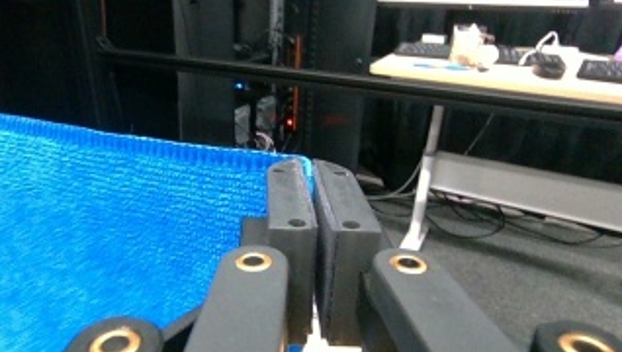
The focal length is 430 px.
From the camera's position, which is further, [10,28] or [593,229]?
[593,229]

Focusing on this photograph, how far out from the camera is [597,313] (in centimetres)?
139.2

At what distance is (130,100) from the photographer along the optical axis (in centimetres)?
147.3

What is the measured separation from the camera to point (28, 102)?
1.209m

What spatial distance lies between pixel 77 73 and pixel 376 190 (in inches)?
53.37

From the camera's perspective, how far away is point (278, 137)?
2.040 metres

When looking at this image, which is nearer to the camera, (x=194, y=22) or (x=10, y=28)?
(x=10, y=28)

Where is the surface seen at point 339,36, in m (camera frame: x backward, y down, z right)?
(-1.606, -0.521, 0.102)

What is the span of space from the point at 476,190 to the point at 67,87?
141.6 centimetres

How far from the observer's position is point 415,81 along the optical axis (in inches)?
37.92

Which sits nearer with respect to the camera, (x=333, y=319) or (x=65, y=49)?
(x=333, y=319)

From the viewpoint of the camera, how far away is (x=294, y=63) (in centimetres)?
196.7

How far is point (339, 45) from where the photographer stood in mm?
1610

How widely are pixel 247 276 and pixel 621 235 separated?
6.894ft

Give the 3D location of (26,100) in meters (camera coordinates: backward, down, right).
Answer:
(-1.204, -0.228, -0.858)

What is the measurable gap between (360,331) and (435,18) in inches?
72.65

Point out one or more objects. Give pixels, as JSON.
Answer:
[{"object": "cloth", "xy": [42, 280]}]

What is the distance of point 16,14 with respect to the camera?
3.717 feet
